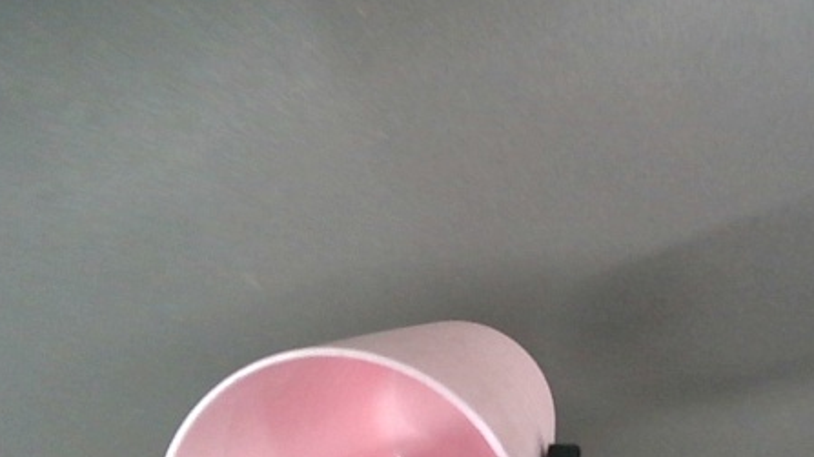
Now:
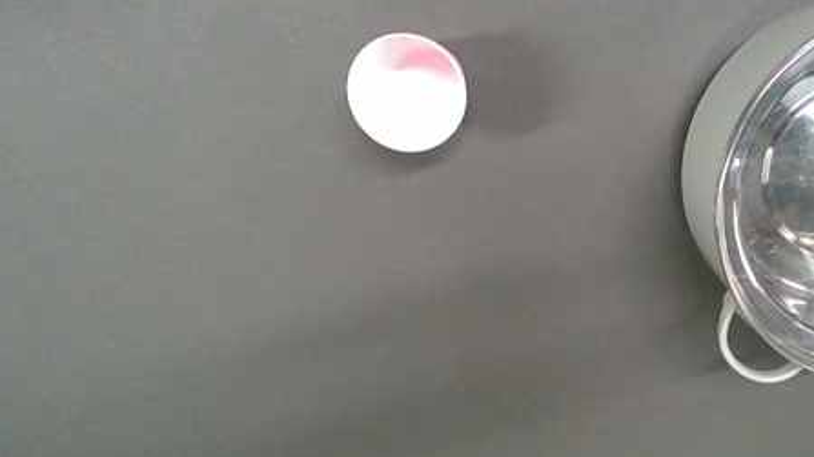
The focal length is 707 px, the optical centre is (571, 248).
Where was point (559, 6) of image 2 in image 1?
[750, 221]
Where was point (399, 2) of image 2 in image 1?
[451, 217]
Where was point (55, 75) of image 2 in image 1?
out of view
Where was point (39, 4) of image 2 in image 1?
out of view
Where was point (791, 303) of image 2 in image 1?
out of view
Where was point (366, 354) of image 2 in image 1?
out of view
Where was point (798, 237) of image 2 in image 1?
out of view
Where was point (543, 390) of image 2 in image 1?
out of view
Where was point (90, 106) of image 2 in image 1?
out of view
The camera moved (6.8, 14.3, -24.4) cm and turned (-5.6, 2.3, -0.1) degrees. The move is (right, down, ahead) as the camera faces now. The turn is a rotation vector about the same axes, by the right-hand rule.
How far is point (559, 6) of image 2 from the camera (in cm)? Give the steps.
Same point in image 1: (750, 221)
Lens distortion: small
With the camera's turn undone = (750, 221) rotated by (5.6, -2.3, 0.1) degrees = (722, 152)
Disparity in x = 722 - 559 = 163 px
Pixels from centre = 722 - 571 = 151 px
Depth = (focal length × move right - pixels from centre × move ahead) / disparity = (707 × 6.8 - 151 × (-24.4)) / 163 = (4807.6 - (-3684.4)) / 163 = 8492 / 163 = 52.1 cm
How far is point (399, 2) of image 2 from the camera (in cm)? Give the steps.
Same point in image 1: (451, 217)
Lens distortion: small
With the camera's turn undone = (451, 217) rotated by (5.6, -2.3, 0.1) degrees = (420, 146)
Disparity in y = 146 - 2 = 144 px
Pixels from centre = 146 - 248 = -102 px
Depth = (focal length × move down - pixels from centre × move ahead) / disparity = (707 × 14.3 - (-102) × (-24.4)) / 144 = (10110.1 - 2488.8) / 144 = 7621.3 / 144 = 52.9 cm
